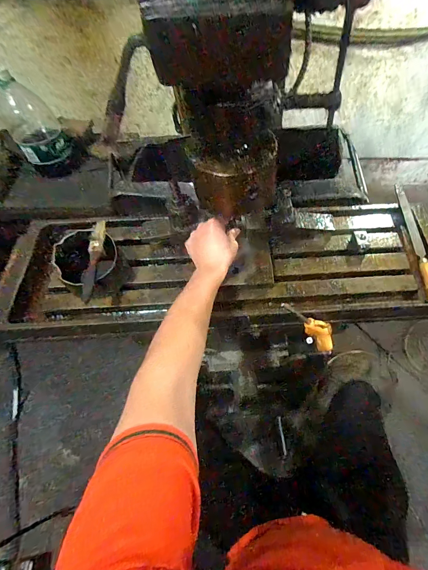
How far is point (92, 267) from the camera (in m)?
0.48
